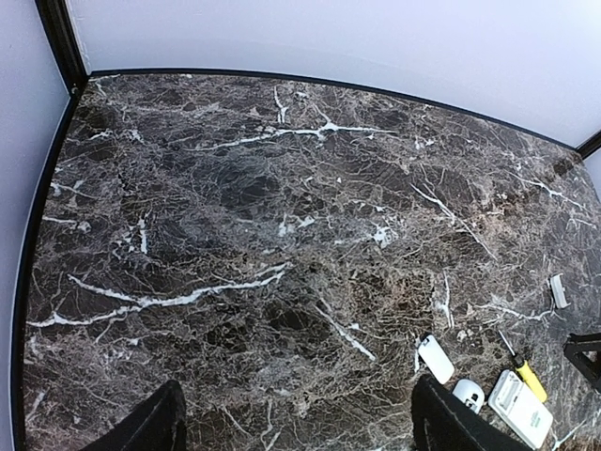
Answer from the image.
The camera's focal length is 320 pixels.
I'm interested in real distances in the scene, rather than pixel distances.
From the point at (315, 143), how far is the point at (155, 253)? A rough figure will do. About 9 in, straight-line.
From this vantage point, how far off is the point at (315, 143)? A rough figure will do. Looks like 16 in.
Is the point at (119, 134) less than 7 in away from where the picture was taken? no
